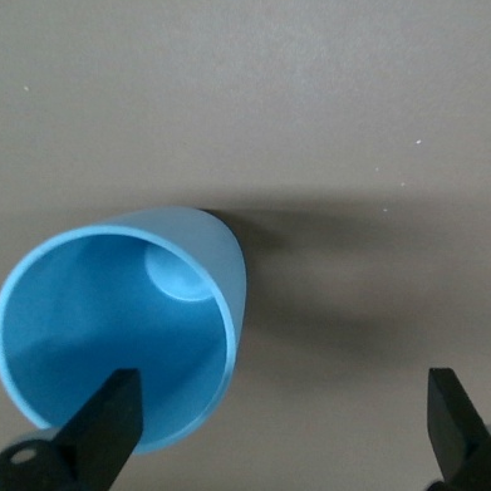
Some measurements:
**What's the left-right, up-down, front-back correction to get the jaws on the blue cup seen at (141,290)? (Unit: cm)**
left by 7.8 cm / up by 0.7 cm / forward by 8.0 cm

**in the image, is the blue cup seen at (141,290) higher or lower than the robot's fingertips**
higher

